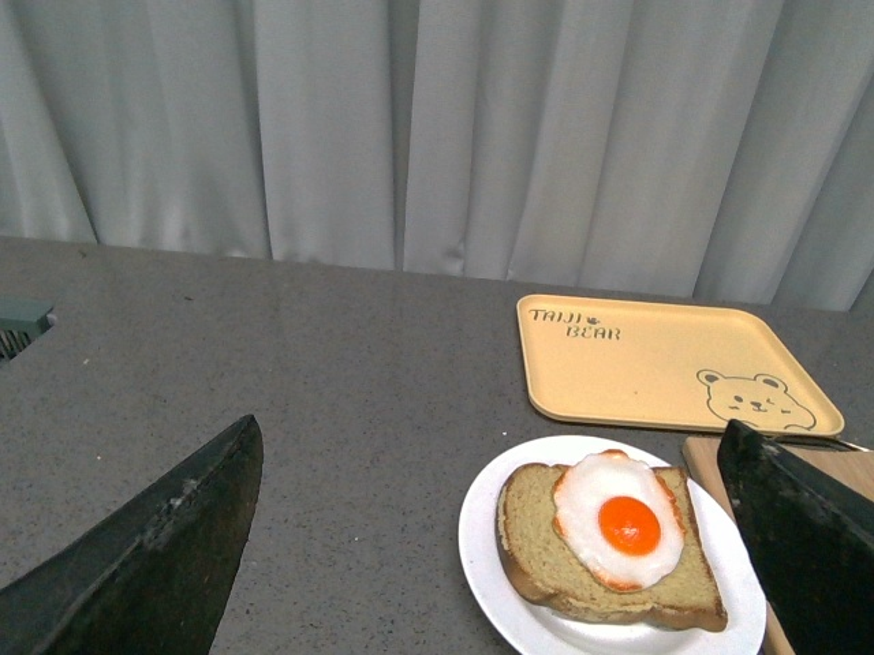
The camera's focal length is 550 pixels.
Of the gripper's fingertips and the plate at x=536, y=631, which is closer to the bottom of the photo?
the plate at x=536, y=631
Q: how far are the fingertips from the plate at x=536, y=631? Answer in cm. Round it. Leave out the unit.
28
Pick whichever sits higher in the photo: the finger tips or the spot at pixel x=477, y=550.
the finger tips
